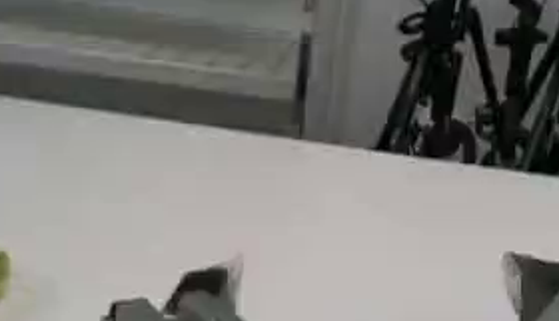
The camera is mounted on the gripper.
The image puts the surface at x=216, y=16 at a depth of 1.54 m.
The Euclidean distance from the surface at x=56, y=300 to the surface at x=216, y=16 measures 1.18 m.
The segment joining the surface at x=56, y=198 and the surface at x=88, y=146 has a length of 0.11 m.
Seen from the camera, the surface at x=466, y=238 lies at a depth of 0.54 m.
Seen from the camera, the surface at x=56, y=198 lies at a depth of 0.55 m.
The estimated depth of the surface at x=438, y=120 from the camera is 1.16 m.
